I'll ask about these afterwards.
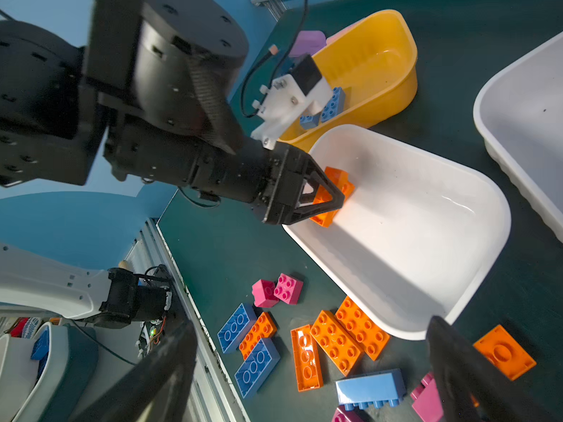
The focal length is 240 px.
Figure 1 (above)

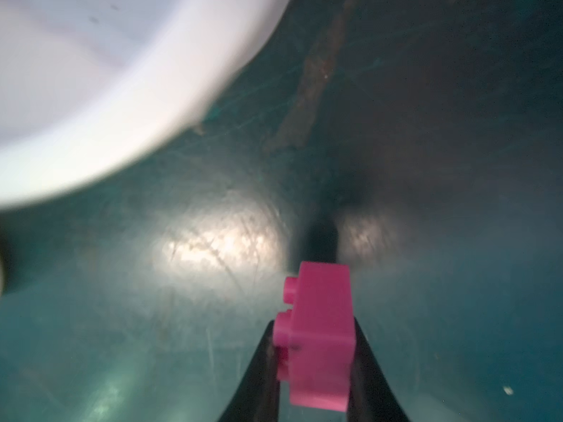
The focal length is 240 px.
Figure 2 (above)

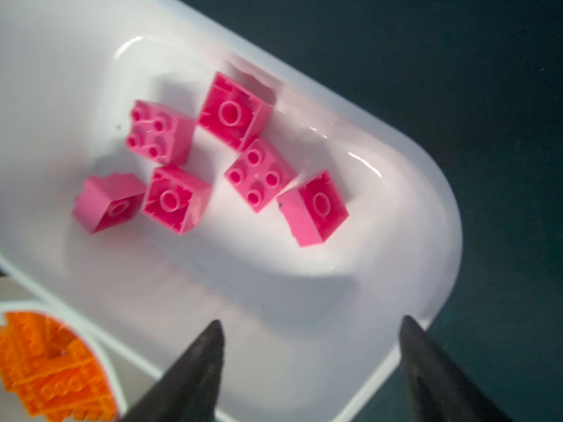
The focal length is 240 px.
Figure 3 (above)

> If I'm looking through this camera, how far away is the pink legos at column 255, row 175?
5.6 inches
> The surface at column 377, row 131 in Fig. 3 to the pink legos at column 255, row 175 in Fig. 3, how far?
3.1 inches
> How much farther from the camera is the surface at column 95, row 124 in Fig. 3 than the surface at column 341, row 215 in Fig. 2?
3.2 inches
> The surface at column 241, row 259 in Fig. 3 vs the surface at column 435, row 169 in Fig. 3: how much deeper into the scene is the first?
4.0 inches
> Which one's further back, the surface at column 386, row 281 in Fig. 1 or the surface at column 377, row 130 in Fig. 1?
The surface at column 377, row 130 in Fig. 1
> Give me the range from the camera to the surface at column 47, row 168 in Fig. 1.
6.5 inches
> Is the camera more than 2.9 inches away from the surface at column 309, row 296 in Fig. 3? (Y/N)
Y
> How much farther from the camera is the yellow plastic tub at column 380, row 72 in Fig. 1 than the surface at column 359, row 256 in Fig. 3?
9.0 inches
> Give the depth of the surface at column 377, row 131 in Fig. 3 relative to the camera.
3.2 inches
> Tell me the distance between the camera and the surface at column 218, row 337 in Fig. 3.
3.7 inches
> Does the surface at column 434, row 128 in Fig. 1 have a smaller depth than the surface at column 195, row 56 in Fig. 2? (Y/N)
N
